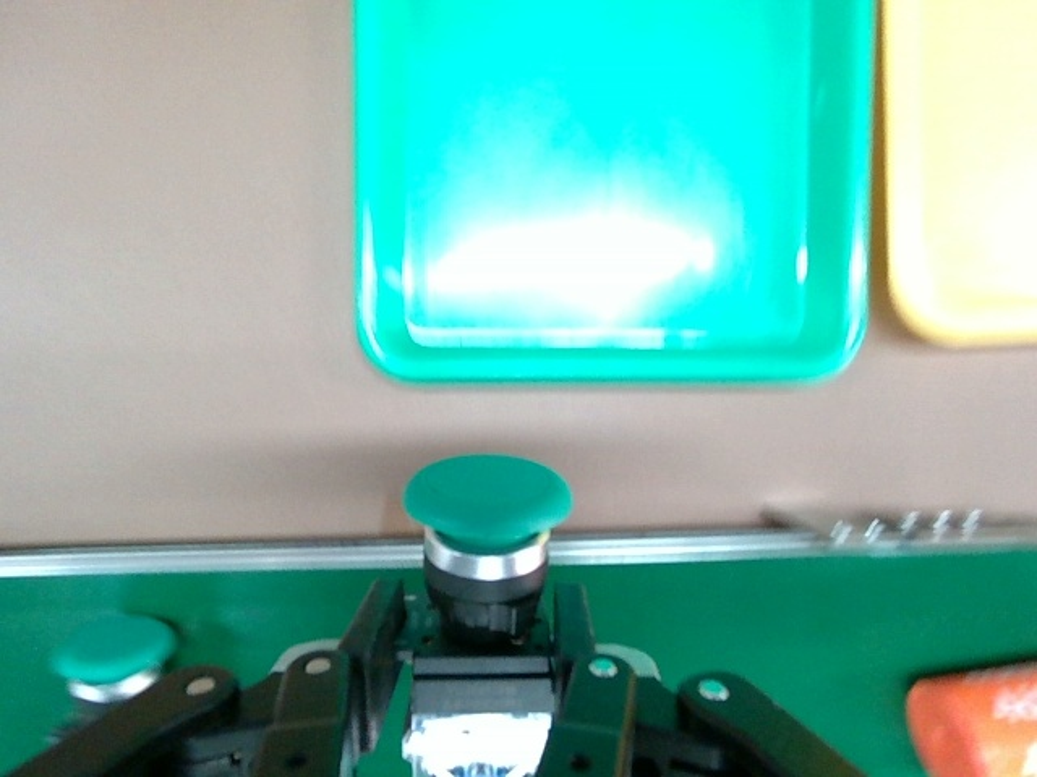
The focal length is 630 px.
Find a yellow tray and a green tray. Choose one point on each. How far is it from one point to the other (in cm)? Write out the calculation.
Yellow tray: at (966, 162), depth ~ 32.9 cm
Green tray: at (485, 130), depth ~ 32.5 cm
Gap across the image ~ 25.5 cm
Depth gap = 32.9 - 32.5 = 0.4 cm
Straight-line distance = sqrt(gap across the image**2 + depth gap**2) = sqrt(25.5**2 + 0.4**2) = 25.5 cm
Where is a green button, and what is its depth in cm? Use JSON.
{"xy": [485, 534], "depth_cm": 13.5}
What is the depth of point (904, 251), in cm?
30.4
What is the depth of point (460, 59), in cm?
32.3
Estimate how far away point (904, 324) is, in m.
0.332
